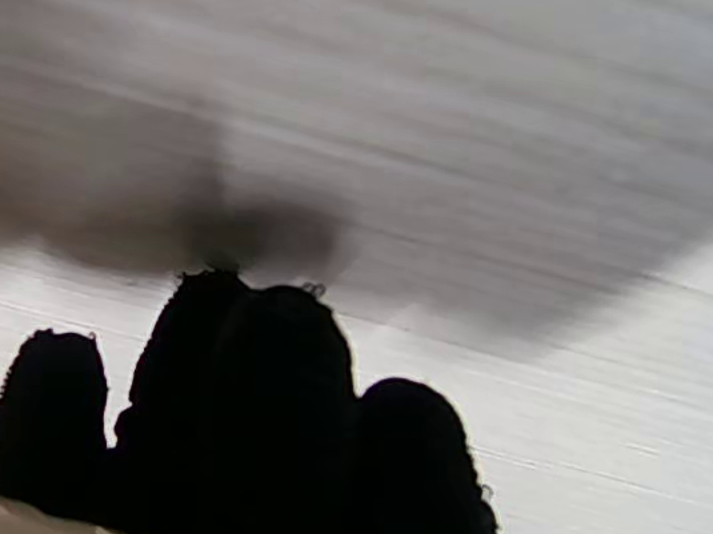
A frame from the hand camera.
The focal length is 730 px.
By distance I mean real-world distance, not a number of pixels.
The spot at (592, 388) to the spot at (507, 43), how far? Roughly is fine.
roughly 9 cm
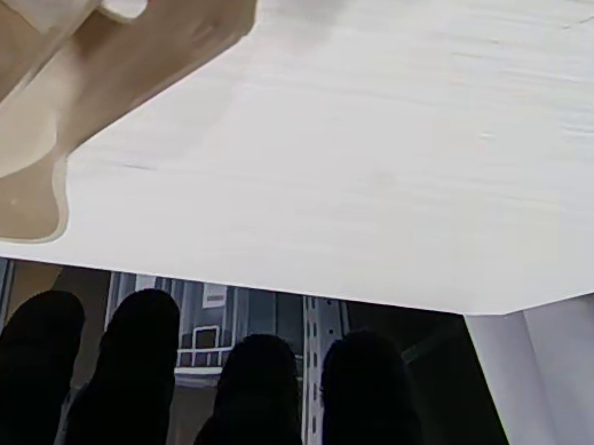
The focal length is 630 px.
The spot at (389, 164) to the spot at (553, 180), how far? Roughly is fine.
roughly 8 cm
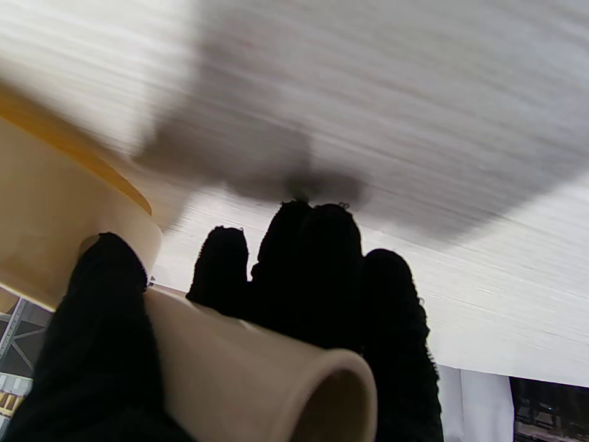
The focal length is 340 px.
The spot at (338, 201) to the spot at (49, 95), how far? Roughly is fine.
roughly 10 cm
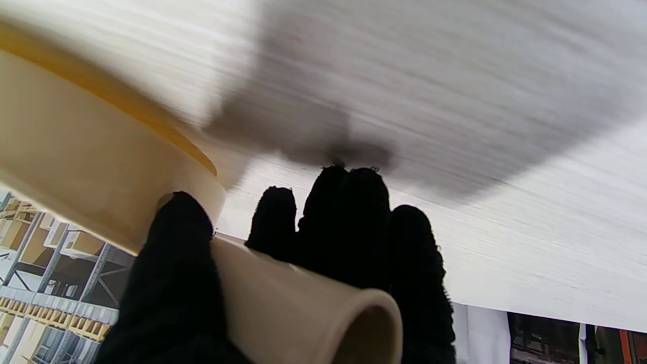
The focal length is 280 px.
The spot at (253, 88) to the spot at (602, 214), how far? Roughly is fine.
roughly 13 cm
